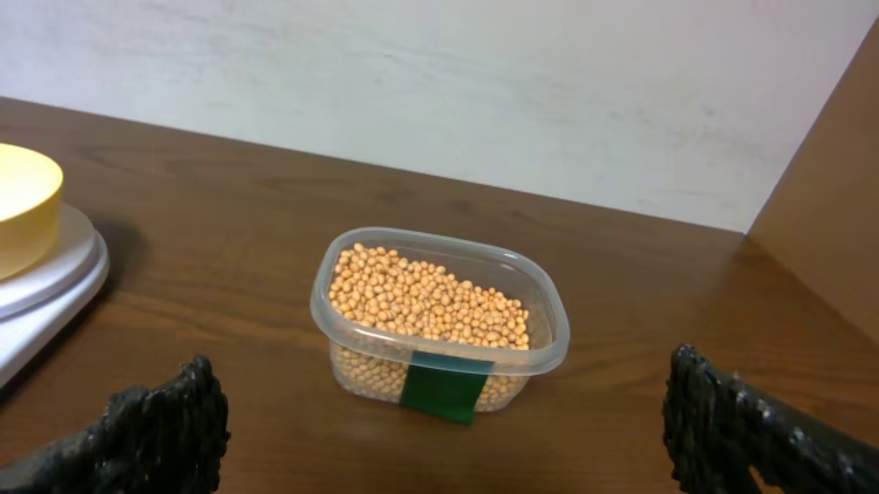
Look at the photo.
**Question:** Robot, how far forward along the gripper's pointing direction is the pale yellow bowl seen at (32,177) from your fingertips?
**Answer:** 7.8 inches

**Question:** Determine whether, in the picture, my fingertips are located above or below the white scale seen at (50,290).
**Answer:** below

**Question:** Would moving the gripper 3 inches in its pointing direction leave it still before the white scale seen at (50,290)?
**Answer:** yes

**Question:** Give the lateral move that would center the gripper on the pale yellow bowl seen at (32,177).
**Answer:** 10.1 inches left

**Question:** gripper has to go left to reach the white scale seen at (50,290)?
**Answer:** yes

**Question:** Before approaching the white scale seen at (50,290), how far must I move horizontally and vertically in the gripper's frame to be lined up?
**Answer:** 9.2 inches left, 2.5 inches down

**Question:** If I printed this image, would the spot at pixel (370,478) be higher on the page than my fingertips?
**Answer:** no

